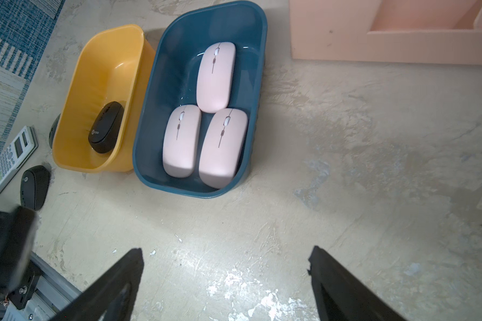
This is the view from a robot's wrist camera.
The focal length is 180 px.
The correct sideways move for the gripper to avoid the black mouse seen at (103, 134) is to the right.
Gripper direction (vertical, image) to get closer to the blue bin seen at (233, 21): up.
For the blue bin seen at (233, 21) versus the black mouse in the camera frame, the vertical direction is up.
If the robot picked up the blue bin seen at (233, 21), it would carry it to the black mouse by moving it to the left in the frame.
